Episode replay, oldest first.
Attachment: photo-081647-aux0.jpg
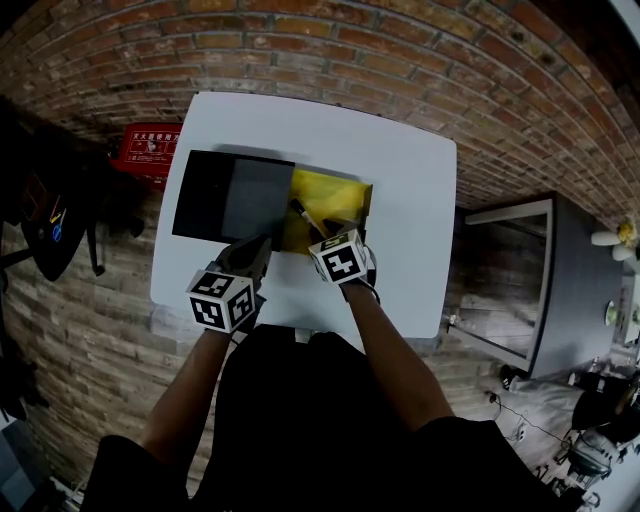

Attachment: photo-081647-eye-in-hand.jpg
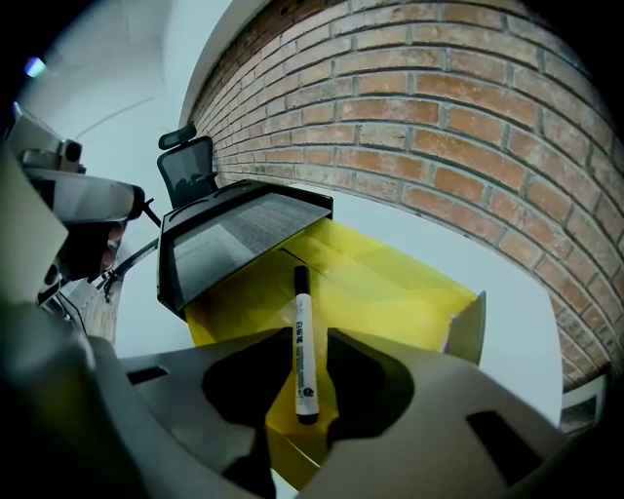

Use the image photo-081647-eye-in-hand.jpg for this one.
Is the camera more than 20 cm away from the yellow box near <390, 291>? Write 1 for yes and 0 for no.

0

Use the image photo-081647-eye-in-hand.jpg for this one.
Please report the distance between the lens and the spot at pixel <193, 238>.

16.4 cm.

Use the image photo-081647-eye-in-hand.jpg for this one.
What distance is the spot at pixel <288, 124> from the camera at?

38.6 cm.

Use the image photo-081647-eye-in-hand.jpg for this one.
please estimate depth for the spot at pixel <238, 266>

12.0 cm.

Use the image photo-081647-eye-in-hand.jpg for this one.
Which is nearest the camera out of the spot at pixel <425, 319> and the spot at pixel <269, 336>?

The spot at pixel <269, 336>.

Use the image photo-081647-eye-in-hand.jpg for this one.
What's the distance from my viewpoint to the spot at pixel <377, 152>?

27.7 cm.

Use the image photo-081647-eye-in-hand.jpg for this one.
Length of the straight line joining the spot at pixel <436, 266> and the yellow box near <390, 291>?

10.7 cm.

